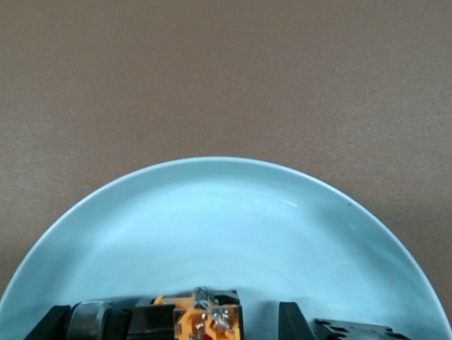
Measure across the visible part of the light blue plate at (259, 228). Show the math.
Physical size: about 15.8 cm
Edges: (37, 242), (440, 306)
Apparent size = sqrt((440 - 37)^2 + (306 - 242)^2) = 408 px
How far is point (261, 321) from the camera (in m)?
0.153
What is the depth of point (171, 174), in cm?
15.1
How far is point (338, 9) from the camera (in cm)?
16.6
